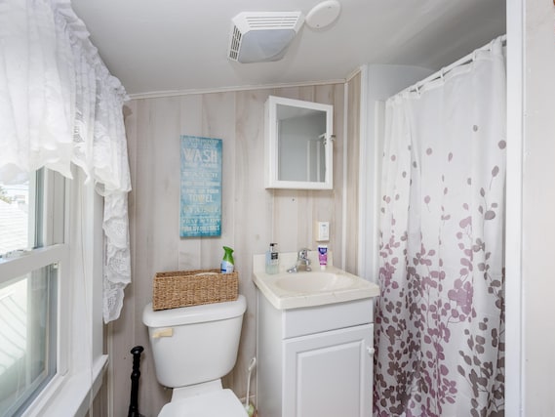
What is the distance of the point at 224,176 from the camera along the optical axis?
1.32 m

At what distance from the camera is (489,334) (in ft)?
2.93

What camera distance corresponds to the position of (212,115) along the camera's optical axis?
4.27 feet

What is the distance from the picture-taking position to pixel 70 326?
0.94 meters

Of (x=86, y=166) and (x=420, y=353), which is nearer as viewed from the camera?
(x=86, y=166)

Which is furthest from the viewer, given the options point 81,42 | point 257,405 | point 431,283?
point 257,405

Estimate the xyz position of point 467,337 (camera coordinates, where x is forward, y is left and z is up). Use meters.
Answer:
(0.94, -0.74, -0.50)

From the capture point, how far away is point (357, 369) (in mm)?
1079

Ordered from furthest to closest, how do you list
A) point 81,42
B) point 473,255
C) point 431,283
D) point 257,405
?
point 257,405
point 431,283
point 473,255
point 81,42

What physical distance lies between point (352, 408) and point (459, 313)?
0.63 meters

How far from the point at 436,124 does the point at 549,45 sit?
44 centimetres

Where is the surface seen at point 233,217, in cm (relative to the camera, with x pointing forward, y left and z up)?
(134, 25, -5)

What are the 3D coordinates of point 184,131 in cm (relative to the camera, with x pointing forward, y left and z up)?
(125, 49, 41)

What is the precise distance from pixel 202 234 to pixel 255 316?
56cm

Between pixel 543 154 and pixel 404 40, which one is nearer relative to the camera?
pixel 543 154

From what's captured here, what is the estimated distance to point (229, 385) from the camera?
4.32 ft

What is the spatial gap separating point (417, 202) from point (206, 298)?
1.13m

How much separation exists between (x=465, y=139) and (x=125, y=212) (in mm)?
1435

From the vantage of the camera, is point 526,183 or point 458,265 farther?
point 458,265

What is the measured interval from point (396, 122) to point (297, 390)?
4.42ft

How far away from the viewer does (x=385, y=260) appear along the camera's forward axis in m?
1.31

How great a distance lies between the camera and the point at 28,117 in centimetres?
46

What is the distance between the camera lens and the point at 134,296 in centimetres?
118
